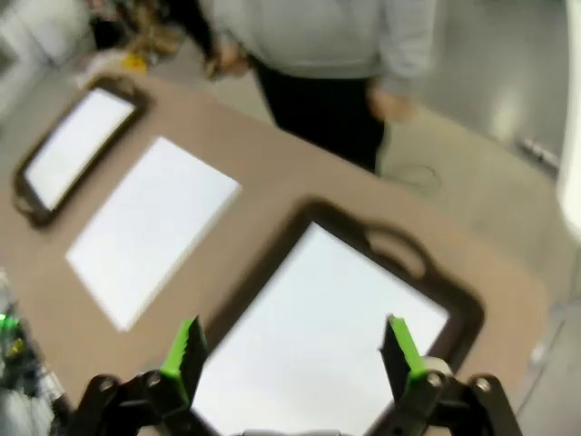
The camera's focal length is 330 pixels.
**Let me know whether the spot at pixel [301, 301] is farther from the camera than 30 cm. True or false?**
true

